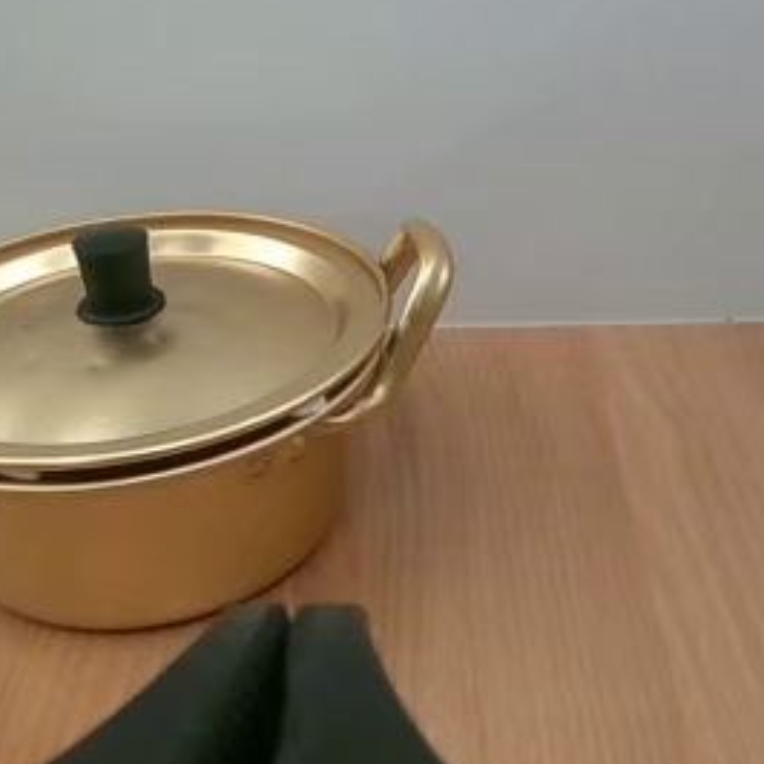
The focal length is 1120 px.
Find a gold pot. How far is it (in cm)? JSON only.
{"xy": [124, 449], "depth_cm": 29.0}
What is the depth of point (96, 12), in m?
0.44
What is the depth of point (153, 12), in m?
0.44
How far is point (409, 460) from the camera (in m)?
0.41
